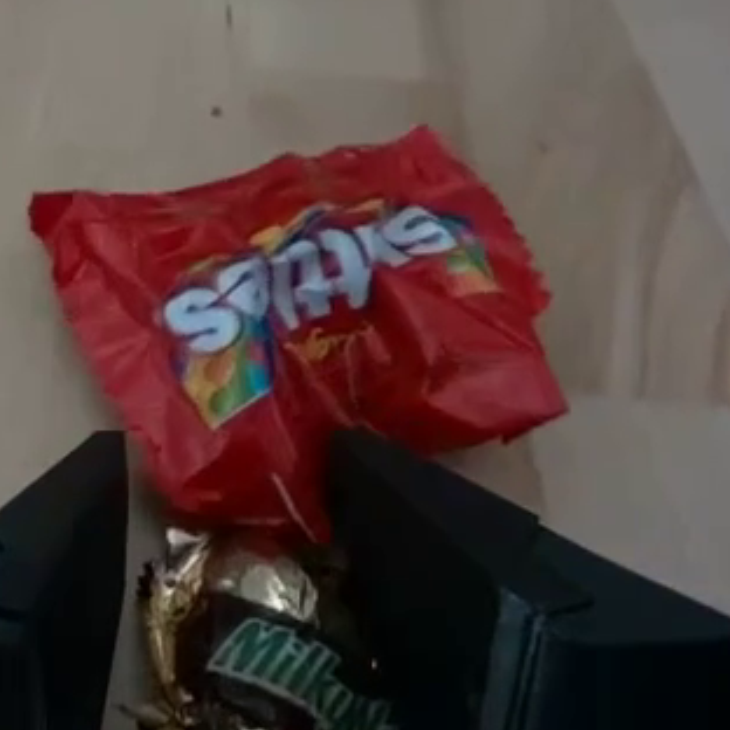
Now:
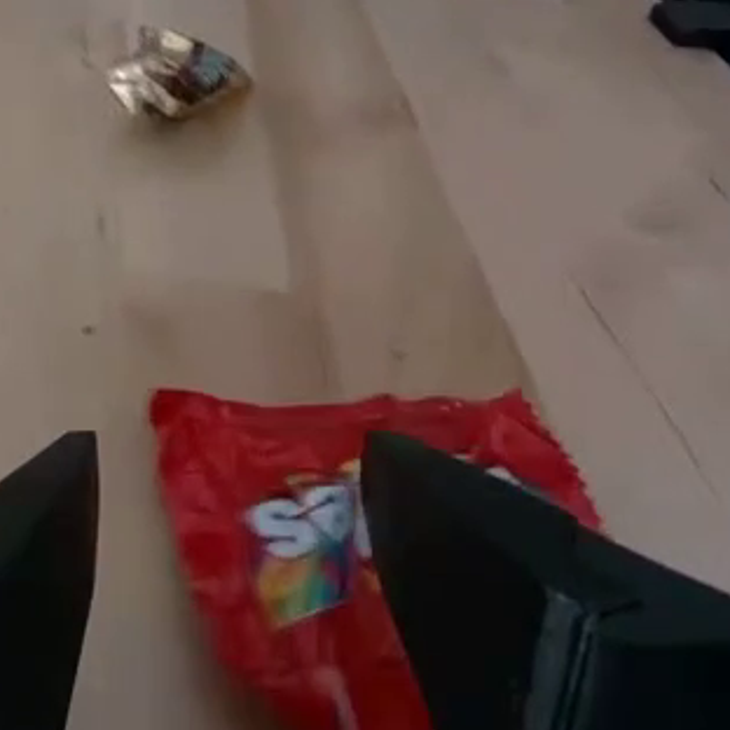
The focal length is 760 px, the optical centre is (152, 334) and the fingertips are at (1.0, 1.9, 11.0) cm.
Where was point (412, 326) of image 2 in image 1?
[557, 121]
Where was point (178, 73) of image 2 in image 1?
out of view
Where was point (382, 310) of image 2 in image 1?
[526, 104]
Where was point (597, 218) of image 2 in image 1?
out of view
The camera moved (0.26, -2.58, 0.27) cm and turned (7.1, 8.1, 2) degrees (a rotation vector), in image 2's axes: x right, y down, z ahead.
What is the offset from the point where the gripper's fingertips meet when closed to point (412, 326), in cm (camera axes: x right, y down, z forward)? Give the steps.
In image 1: (557, 121)
Lens distortion: small
Without the rotation = (557, 121) rotated by (-7.1, -8.1, -2) degrees = (414, 218)
Parallax in y = 218 - 326 = -108 px
Pixels from centre = 218 - 334 = -116 px
Depth = (focal length × move down - pixels from centre × move ahead) / parallax = (760 × (-2.58) - (-116) × 0.27) / (-108) = (-1960.8 - (-31.32)) / (-108) = -1929.48 / (-108) = 17.9 cm
Right of the camera = (x - centre x) × depth / focal length = (412 - 152) × 17.9 / 760 = 6.1 cm
Down from the camera = (y - centre y) × depth / focal length = (326 - 334) × 17.9 / 760 = -0.2 cm
From the fingertips = (right, down, depth) - fingertips = (6.1, -0.2, 17.9) - (1.0, 1.9, 11.0) = (5.1, -2.1, 6.9) cm
Would the fingertips close on that exact spot? no
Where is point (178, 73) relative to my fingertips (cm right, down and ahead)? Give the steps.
In image 1: out of view, so can't triangulate
Estimated depth ≈ 21.1 cm
Right of the camera = (x - centre x) × depth / focal length = (178 - 152) × 21.1 / 760 = 0.7 cm
Down from the camera = (y - centre y) × depth / focal length = (73 - 334) × 21.1 / 760 = -7.2 cm
From the fingertips = (right, down, depth) - fingertips = (0.7, -7.2, 21.1) - (1.0, 1.9, 11.0) = (-0.3, -9.1, 10.1) cm
Would the fingertips close on that exact spot? no
